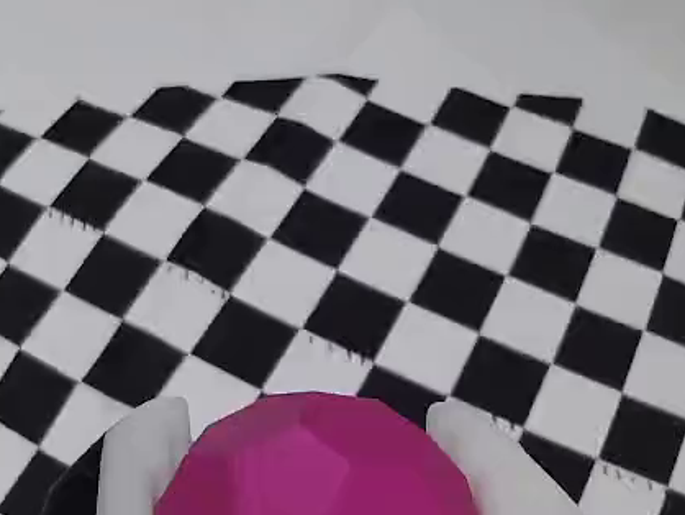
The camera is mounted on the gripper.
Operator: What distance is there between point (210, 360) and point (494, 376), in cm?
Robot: 6.9 centimeters
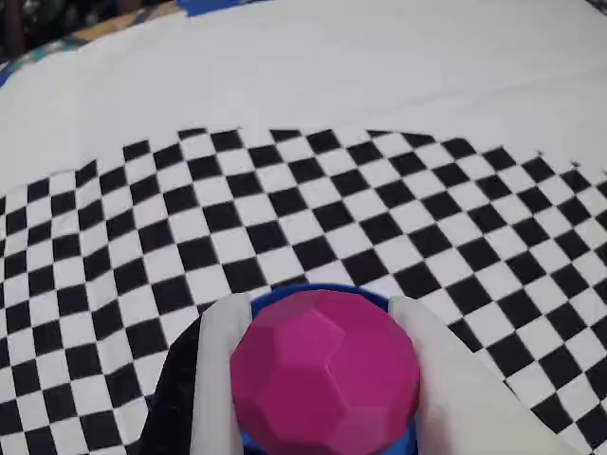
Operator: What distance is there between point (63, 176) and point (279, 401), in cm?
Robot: 31.0 centimeters
